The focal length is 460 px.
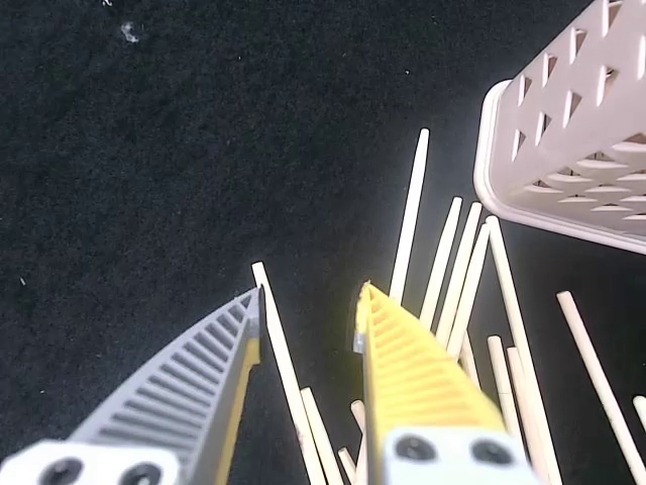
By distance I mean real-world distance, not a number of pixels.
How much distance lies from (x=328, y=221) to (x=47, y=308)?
0.400ft

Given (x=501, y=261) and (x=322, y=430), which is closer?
(x=322, y=430)

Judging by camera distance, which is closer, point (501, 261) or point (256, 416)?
point (256, 416)

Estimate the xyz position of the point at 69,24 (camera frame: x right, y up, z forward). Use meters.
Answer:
(-0.114, 0.099, 0.217)

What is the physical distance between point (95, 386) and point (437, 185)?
0.564 feet

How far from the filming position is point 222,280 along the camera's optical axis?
0.197 metres

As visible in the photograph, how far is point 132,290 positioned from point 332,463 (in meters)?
0.107

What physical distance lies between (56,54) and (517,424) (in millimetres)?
264

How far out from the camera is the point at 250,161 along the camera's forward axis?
0.693 ft

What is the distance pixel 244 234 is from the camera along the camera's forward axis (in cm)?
20.3

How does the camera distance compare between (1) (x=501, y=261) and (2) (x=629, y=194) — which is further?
(1) (x=501, y=261)

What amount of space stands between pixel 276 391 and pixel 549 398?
4.74 inches

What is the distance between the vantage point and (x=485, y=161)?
22.0 centimetres

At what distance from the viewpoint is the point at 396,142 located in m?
0.223

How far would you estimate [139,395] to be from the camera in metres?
0.082

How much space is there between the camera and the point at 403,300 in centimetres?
20.5

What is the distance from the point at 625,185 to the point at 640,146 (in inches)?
1.14

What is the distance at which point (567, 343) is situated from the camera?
210 millimetres

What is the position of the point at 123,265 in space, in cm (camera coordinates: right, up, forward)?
(-7.9, -1.3, 19.4)

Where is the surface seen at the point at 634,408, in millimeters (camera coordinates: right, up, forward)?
(146, -78, 206)

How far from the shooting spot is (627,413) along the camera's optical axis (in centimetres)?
20.5
